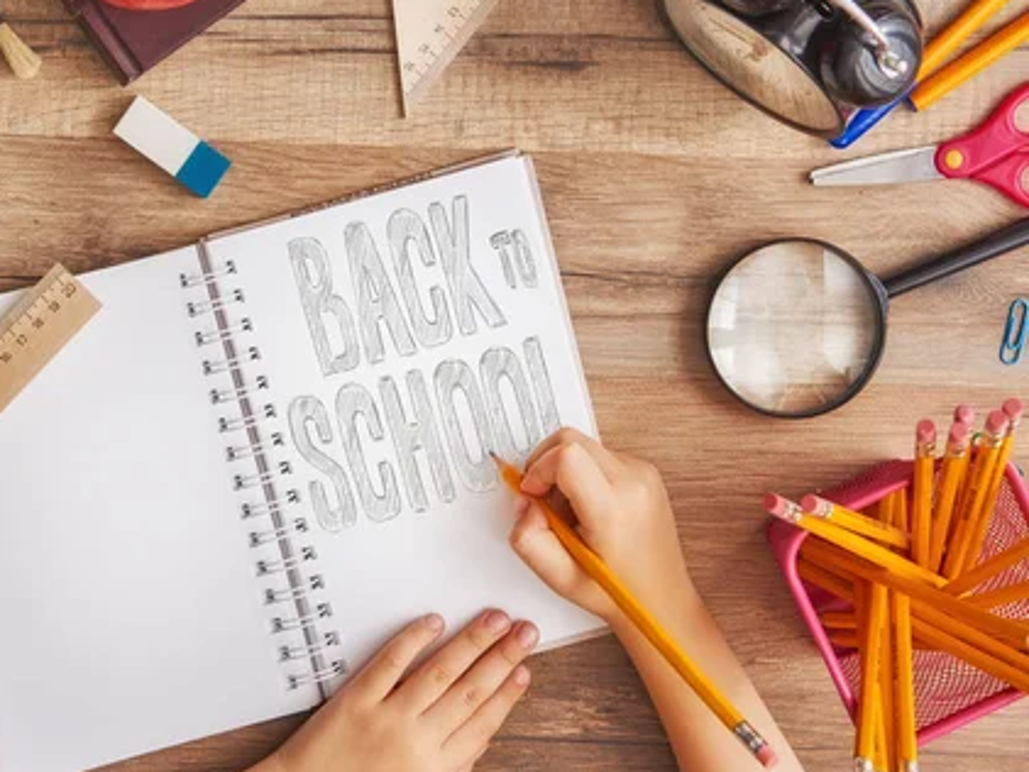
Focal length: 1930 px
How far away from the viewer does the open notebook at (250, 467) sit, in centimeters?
about 87.3 centimeters
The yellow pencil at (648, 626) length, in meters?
about 0.171 meters
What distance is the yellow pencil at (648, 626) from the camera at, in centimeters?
about 79.8 centimeters
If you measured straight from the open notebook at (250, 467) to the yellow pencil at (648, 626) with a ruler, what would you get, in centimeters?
about 19.2 centimeters
